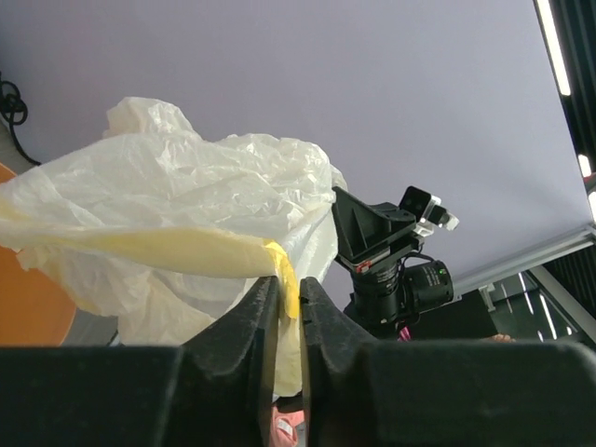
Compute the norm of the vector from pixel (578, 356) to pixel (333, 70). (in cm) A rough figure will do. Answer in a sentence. Pixel (578, 356) and pixel (333, 70) sit about 74 centimetres from each other.
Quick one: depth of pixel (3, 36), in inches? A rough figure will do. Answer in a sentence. The z-distance from the camera to pixel (3, 36) is 28 inches.
